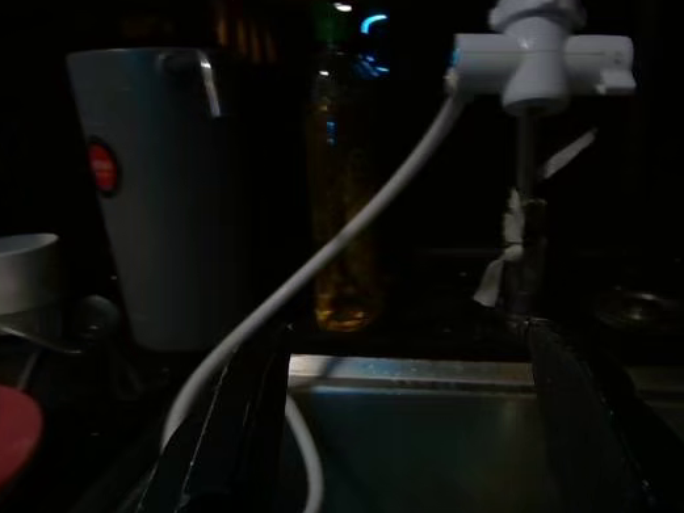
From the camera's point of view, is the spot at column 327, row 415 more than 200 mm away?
yes
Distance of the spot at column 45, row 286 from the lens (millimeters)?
509 mm or so.
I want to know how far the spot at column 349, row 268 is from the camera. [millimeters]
It's 456 mm away.
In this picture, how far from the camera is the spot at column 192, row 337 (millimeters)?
Maybe 444 mm.
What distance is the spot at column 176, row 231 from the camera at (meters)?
It's roughly 0.417 m from the lens.
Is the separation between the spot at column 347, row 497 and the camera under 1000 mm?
yes
